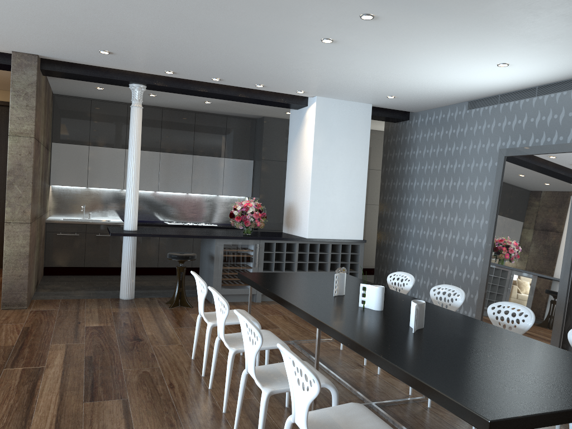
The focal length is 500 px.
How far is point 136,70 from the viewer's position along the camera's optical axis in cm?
627

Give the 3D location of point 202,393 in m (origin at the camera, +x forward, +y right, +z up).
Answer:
(3.75, -0.63, -1.36)

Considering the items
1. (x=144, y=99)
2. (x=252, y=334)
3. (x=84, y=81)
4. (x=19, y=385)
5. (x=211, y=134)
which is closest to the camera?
(x=252, y=334)

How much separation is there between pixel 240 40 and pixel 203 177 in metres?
4.77

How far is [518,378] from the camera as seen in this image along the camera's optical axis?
2365 mm

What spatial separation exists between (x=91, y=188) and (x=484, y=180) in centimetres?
658

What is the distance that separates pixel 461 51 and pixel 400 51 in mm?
560

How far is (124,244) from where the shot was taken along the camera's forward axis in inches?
264

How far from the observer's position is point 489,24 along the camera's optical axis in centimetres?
394

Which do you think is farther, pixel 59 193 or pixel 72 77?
pixel 59 193

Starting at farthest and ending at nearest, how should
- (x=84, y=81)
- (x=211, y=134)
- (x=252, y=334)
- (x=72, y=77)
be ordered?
(x=211, y=134) → (x=84, y=81) → (x=72, y=77) → (x=252, y=334)

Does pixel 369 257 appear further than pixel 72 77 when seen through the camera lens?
Yes

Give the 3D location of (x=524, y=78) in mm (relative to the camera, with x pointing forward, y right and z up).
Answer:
(5491, 2641, 1508)

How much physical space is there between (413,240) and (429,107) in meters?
2.06

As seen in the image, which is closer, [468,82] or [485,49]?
[485,49]

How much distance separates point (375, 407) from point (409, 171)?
199 inches

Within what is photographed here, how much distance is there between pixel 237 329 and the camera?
5.58 meters

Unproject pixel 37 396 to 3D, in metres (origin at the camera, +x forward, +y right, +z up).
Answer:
(3.52, -1.76, -1.29)

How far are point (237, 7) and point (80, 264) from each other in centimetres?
578

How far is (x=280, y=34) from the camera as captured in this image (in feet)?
14.8

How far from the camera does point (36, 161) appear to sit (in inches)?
240

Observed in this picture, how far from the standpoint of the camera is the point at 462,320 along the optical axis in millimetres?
3507

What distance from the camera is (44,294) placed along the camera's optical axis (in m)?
6.69
